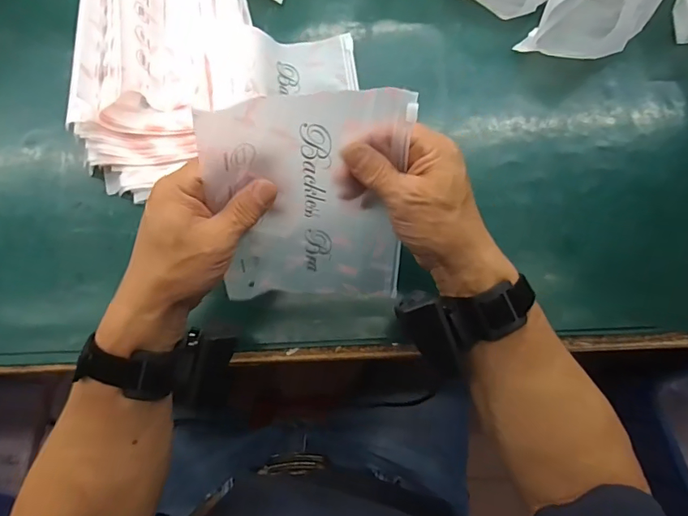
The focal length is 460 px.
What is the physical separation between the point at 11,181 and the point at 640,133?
61.7 centimetres

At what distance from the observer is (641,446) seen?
0.919 m

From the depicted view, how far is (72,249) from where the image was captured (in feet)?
1.447

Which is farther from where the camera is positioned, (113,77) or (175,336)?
(113,77)

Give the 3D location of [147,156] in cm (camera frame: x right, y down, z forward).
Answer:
(-19.4, -10.0, 45.3)

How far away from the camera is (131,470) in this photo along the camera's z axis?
331 mm

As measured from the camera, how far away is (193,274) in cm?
31.1

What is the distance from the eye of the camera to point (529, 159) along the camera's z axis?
0.450m

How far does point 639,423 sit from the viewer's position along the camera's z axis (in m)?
0.926

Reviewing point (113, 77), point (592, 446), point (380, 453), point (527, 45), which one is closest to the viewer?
point (592, 446)

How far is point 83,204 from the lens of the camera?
451 mm

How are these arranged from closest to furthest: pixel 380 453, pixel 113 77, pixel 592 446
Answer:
1. pixel 592 446
2. pixel 113 77
3. pixel 380 453

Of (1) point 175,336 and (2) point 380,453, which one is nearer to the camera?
(1) point 175,336

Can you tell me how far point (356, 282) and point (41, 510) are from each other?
0.924ft

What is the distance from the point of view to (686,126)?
0.458m

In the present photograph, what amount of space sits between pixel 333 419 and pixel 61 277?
16.09 inches

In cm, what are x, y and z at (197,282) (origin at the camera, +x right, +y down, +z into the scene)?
(-10.0, 1.7, 31.6)

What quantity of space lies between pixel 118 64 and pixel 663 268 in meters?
0.541

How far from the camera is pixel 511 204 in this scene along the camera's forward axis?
0.444 metres

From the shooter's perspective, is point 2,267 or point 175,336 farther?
point 2,267

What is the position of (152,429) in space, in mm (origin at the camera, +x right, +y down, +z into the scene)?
(-141, 127, 340)

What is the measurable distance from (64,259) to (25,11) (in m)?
0.411

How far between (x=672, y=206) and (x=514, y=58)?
21.4 cm
